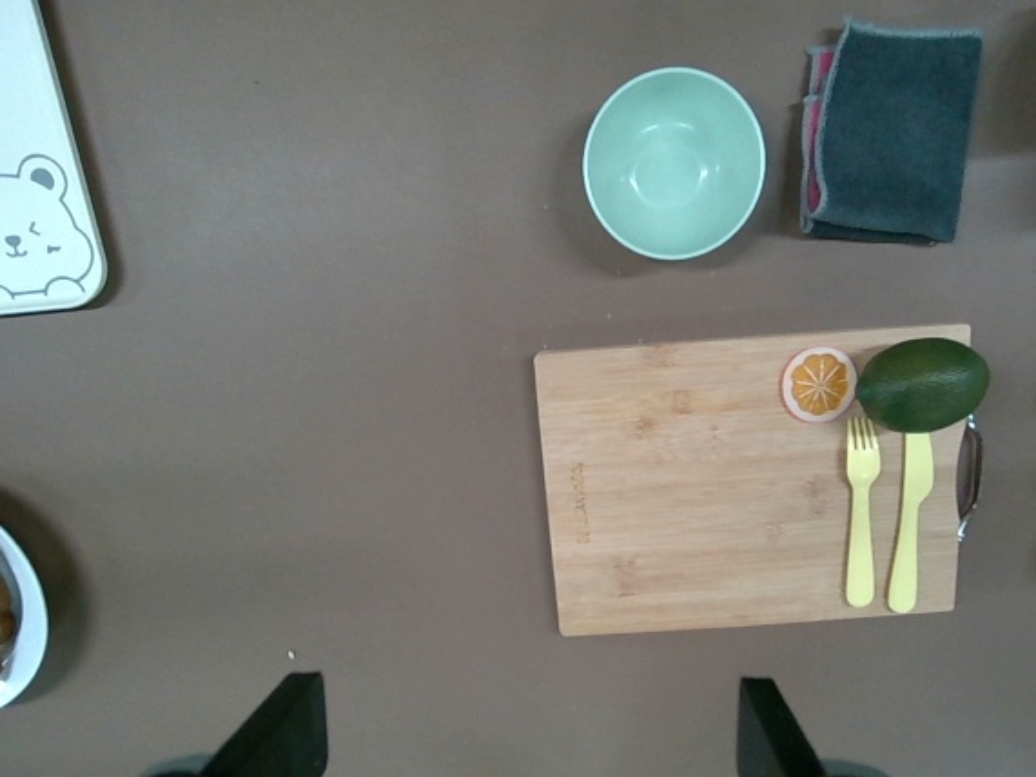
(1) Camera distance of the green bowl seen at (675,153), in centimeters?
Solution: 49.5 cm, roughly.
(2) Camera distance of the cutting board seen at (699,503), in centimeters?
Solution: 56.1 cm, roughly.
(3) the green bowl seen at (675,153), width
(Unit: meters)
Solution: Roughly 0.120 m.
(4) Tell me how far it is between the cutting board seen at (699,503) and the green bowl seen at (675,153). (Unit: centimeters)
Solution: Close to 26.3 cm.
